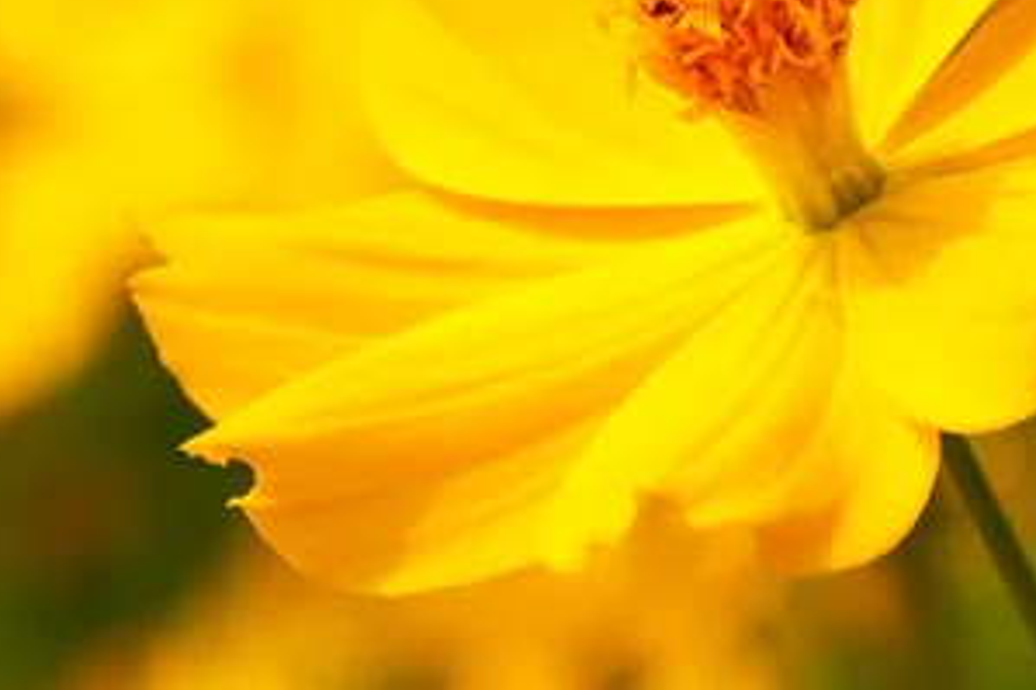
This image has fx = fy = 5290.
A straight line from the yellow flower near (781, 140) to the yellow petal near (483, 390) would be 0.023 m long.
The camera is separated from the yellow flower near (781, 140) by 0.221 m.
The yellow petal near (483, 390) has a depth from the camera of 0.204 m.
